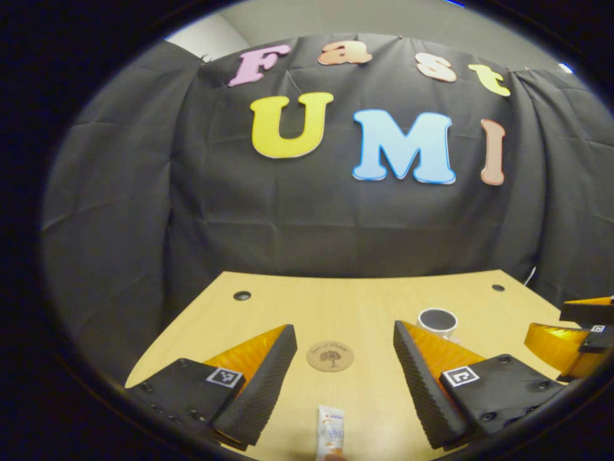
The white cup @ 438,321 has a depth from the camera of 302 mm.
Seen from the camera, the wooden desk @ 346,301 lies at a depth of 559 mm.
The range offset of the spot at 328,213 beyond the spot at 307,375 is 541 mm.
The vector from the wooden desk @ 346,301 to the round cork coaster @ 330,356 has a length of 252 mm.
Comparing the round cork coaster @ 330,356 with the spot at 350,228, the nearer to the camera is the round cork coaster @ 330,356.
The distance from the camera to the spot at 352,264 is 836 mm.
